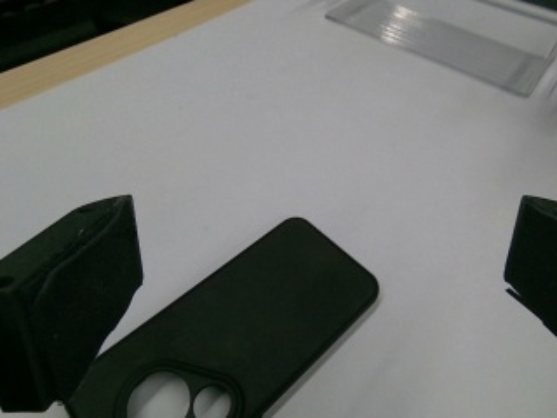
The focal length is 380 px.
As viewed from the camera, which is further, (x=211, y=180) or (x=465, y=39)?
(x=465, y=39)

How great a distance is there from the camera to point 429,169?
29.8 centimetres

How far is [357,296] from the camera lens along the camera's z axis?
21.8 cm

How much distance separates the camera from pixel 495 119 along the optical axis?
341 millimetres

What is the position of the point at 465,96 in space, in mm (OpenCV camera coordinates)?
(186, -111, 363)

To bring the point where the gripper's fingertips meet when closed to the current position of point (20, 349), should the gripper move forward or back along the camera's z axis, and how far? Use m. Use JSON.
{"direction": "back", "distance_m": 0.052}

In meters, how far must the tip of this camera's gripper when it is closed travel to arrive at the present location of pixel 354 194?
0.176

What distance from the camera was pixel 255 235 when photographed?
0.257 metres

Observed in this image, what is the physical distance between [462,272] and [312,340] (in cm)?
11.2

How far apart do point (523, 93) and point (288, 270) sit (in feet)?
1.041

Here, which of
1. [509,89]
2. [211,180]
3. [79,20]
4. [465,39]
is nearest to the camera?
[211,180]

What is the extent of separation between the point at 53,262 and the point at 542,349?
0.247 m

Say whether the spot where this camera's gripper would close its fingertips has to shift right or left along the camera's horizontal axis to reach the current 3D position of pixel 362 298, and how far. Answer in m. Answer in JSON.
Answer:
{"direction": "right", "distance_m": 0.033}

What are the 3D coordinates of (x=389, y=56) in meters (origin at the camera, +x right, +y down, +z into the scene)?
(0.122, -0.167, 0.408)

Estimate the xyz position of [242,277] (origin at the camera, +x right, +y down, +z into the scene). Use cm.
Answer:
(-2.1, 4.1, 22.6)

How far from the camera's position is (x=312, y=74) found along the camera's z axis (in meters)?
0.384

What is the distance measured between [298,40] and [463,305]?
1.094ft

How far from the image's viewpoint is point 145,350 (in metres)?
0.200

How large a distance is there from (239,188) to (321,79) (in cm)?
16.6

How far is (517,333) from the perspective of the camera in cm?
21.3

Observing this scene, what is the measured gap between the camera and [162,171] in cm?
29.5

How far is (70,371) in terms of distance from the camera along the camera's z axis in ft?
0.220

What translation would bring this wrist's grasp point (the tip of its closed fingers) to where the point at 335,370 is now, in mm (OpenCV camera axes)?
(14, 85, 90)

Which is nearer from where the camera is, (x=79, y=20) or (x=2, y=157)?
(x=2, y=157)

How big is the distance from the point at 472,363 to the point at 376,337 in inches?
2.12

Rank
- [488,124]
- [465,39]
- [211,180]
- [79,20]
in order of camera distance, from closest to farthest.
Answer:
[211,180], [488,124], [465,39], [79,20]

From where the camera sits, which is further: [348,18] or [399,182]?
[348,18]
